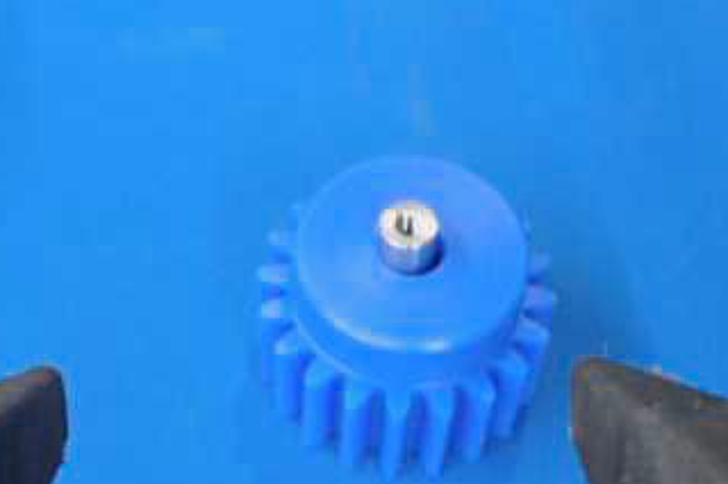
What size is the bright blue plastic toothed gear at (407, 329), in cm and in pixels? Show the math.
Actual size ≈ 6.5 cm
Endpoints: (407, 157), (407, 460)
Size in pixels = 460 - 157 = 303 px
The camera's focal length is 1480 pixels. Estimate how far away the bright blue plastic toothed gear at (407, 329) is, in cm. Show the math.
Distance = focal length * actual size / size in pixels = 1480 * 6.5 / 303 = 31.7 cm
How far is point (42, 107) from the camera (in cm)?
37.6
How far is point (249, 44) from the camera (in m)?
0.39
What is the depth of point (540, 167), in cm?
36.9
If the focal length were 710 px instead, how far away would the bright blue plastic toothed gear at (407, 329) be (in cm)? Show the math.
Distance = focal length * actual size / size in pixels = 710 * 6.5 / 303 = 15.2 cm
